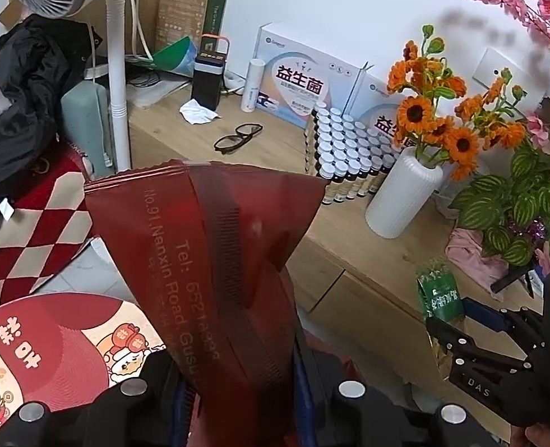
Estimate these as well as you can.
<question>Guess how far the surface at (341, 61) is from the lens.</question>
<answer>0.737 m</answer>
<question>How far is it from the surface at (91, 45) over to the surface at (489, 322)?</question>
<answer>0.939 m</answer>
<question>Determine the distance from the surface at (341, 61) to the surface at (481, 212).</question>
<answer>0.462 m</answer>
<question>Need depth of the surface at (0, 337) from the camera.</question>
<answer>0.398 m</answer>
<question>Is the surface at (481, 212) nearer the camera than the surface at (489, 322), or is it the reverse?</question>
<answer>The surface at (489, 322)</answer>
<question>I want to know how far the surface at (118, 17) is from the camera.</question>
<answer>0.556 m</answer>
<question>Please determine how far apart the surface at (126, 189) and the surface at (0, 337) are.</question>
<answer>0.545 m</answer>
